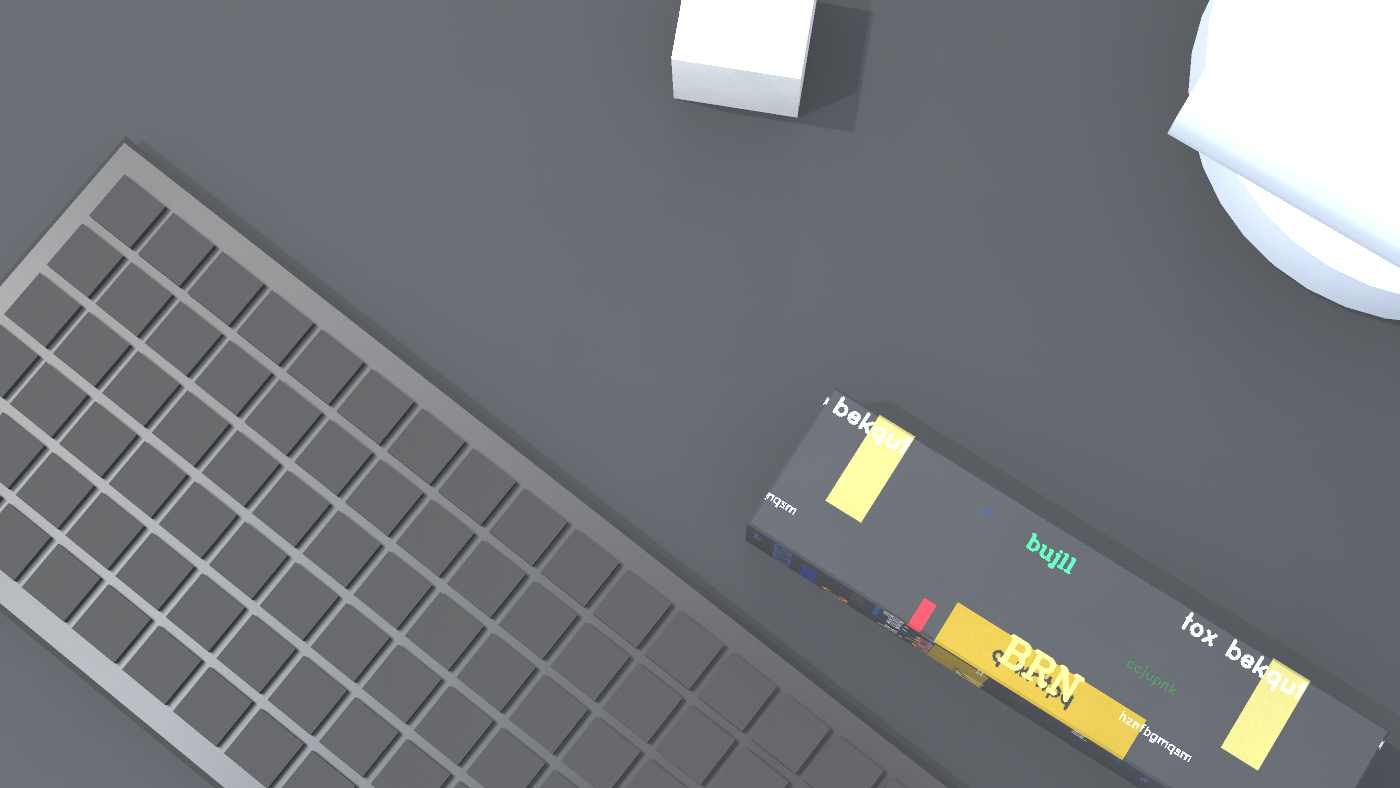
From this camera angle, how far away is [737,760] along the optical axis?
0.69m

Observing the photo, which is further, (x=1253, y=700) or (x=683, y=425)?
(x=683, y=425)

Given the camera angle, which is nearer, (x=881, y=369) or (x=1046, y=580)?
(x=1046, y=580)

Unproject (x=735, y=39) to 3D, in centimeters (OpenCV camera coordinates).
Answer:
(1.0, -10.2, 71.1)

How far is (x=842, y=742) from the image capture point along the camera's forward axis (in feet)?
2.27

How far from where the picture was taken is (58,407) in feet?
2.34

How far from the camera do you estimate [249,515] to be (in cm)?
70.9

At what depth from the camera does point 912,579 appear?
68.2 centimetres

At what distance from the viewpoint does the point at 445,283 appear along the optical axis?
73.6 cm

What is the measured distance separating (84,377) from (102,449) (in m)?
0.02

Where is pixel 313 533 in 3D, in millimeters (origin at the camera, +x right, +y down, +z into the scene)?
(-111, 40, 708)

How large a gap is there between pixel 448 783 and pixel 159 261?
17.5cm

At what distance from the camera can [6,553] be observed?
2.311ft

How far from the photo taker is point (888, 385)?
729 mm

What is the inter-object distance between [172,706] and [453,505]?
98 mm

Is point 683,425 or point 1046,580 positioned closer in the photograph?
point 1046,580

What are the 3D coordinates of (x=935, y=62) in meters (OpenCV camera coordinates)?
(0.072, -0.101, 0.748)

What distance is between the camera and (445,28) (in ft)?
2.47

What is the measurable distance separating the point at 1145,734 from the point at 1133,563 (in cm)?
6.3

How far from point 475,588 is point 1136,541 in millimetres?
193

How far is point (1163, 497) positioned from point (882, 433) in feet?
0.30
